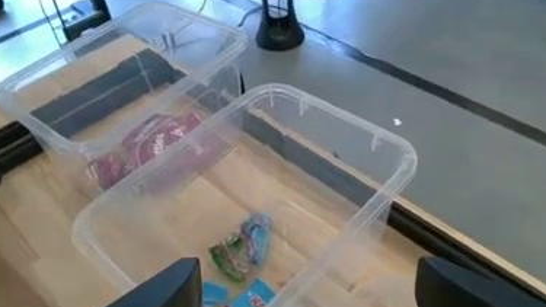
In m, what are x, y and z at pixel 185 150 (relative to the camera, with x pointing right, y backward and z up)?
(-0.088, -0.478, 0.002)

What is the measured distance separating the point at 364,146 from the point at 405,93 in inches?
69.44

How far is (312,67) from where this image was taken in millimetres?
2321

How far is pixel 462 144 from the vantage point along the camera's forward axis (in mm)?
1877

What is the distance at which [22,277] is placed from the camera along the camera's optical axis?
523mm

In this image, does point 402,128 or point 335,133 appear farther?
point 402,128

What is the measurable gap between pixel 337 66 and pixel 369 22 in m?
0.432

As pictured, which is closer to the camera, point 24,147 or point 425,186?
point 24,147

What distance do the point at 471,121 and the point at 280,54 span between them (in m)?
0.970

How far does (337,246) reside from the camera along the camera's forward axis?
13.83 inches

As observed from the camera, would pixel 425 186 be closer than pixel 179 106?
No

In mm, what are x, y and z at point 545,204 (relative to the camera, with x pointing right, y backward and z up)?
(947, -1634, -179)

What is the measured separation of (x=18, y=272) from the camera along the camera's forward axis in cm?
52.8

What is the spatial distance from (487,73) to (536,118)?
0.338 m

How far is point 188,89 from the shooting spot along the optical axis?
1.741ft

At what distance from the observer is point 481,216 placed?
63.61 inches

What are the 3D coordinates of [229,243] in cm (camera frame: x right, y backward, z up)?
(-4.9, -52.6, -10.2)

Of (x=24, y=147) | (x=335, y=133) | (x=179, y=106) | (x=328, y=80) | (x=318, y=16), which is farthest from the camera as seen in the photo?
(x=318, y=16)

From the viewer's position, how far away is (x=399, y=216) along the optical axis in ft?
1.740

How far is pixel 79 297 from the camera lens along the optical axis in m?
0.497

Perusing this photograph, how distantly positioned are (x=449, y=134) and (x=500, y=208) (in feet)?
1.314

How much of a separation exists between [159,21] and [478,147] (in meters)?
1.529

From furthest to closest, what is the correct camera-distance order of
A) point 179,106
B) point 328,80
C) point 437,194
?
point 328,80, point 437,194, point 179,106
